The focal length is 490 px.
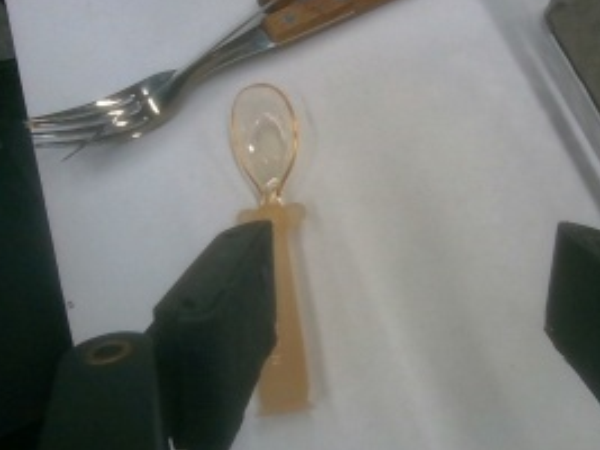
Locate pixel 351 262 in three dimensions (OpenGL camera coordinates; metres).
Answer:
(0.021, -0.015, -0.198)

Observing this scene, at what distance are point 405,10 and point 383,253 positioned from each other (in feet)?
0.396

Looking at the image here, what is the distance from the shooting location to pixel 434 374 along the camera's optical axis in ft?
0.600

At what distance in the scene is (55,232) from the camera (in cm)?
21.0

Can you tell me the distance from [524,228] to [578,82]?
7.8cm

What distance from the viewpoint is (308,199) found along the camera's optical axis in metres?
0.207

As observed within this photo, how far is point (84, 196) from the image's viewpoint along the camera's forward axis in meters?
0.214

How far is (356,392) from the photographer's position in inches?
7.24

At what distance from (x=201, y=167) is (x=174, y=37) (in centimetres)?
6.7

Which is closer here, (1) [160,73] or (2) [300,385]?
(2) [300,385]

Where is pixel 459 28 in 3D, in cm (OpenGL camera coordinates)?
(7.6, 9.4, -22.4)

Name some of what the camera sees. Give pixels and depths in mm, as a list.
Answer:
- amber plastic spoon (268, 154): 213 mm

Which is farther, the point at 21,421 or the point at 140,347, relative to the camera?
the point at 21,421

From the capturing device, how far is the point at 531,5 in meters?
0.225

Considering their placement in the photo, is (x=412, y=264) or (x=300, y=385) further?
(x=412, y=264)

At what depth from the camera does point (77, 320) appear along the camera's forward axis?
200 mm

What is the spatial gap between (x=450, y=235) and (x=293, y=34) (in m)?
0.112

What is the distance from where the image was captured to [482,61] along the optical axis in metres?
0.218
